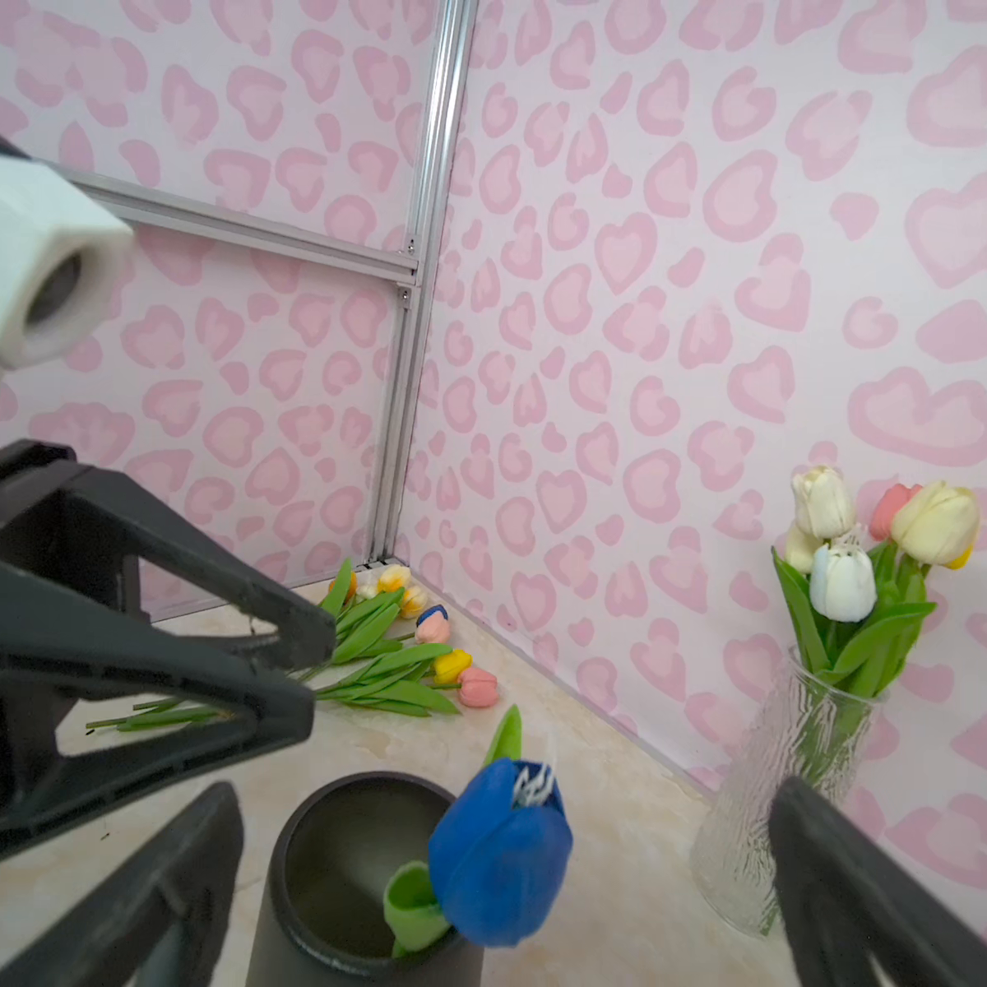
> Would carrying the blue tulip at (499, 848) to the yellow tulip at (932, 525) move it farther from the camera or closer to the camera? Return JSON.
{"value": "farther"}
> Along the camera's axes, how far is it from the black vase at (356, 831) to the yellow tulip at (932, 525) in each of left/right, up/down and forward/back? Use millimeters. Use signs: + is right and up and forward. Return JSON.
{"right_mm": 297, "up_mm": 102, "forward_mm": 105}
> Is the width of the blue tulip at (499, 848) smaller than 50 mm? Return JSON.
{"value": true}
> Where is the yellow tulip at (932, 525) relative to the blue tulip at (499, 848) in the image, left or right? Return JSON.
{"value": "right"}
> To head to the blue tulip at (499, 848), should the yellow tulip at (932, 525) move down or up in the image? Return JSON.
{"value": "down"}
